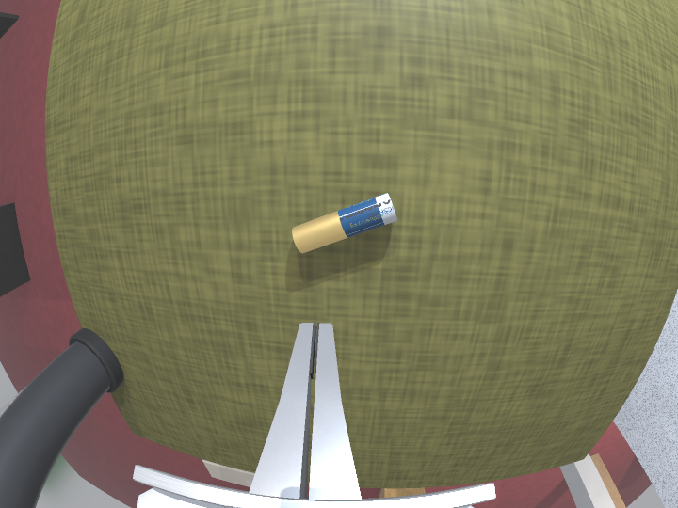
(1) Need to know the nearer one: the point at (74, 260) or the battery at (344, 223).
Solution: battery at (344, 223)
(2) What's the distance to the point at (126, 436) from the camera position (centimetres)? Digits only.
Solution: 156.4
(3) When you look at this photo, can you tell me which of the two, the point at (496, 89) or the point at (205, 316), is positioned farther away from the camera that took it?
Solution: point at (205, 316)
(4) From the camera, how far is the point at (244, 93) (centimetres)? Digits only.
Solution: 17.5
(5) what depth is the point at (303, 240) at
I need it in centimetres. Digits only.
Solution: 18.4
